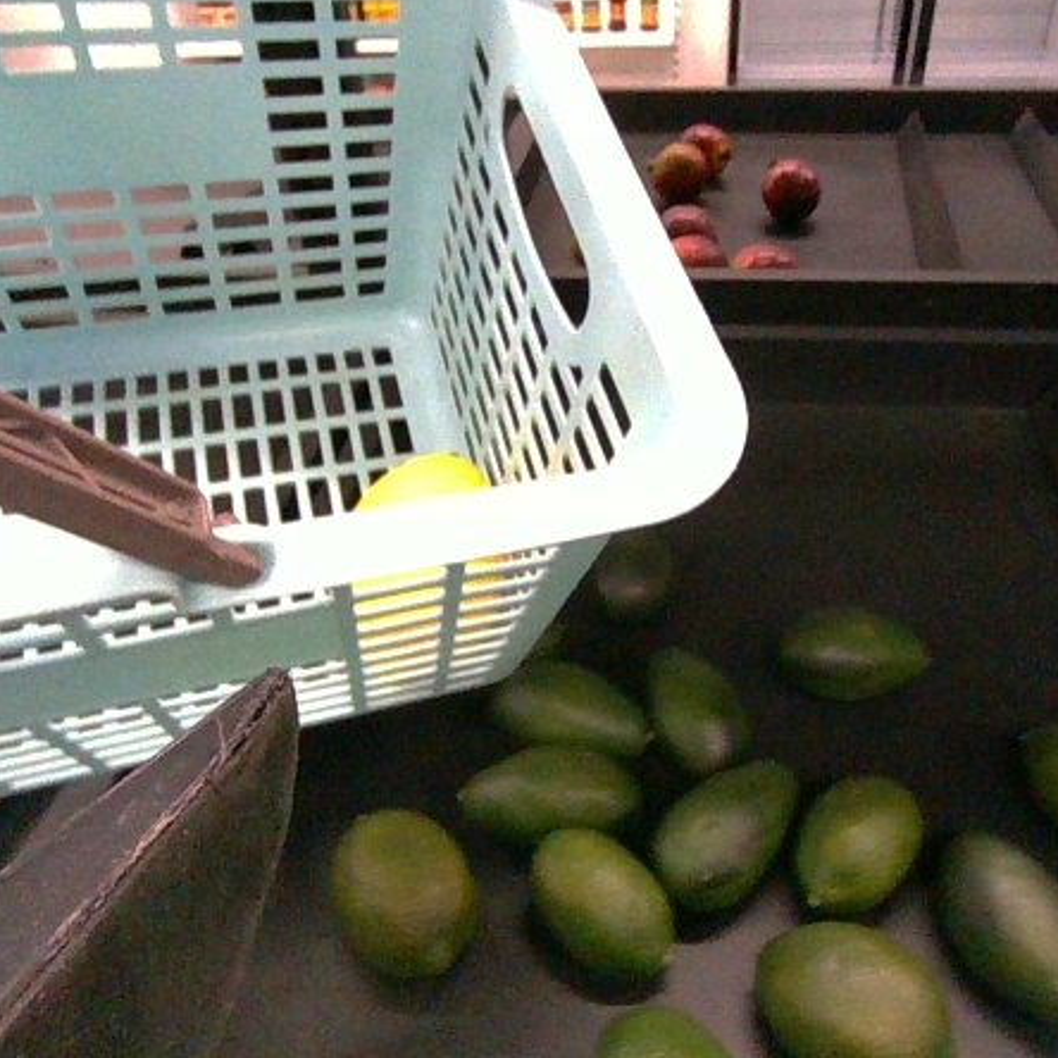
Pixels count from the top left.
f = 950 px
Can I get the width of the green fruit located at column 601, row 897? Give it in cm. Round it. 5cm
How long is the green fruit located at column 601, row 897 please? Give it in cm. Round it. 7cm
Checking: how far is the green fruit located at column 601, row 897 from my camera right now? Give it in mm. 401mm
